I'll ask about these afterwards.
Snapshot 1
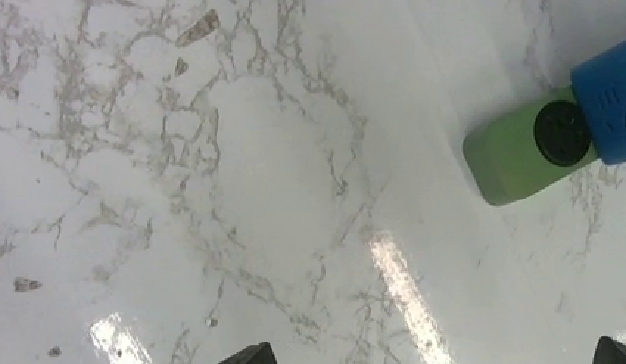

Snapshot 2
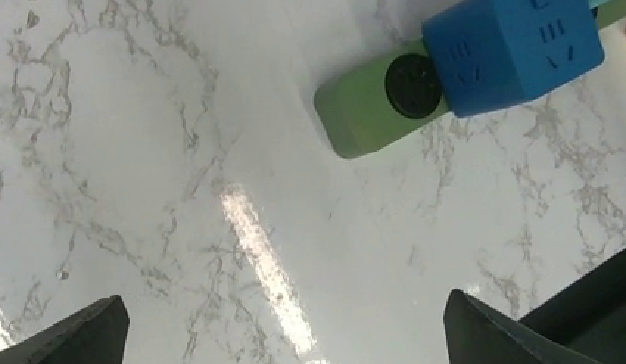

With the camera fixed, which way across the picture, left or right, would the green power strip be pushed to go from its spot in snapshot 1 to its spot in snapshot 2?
Left.

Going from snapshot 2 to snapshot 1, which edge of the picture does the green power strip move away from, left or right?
Left.

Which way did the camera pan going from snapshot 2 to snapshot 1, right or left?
Left.

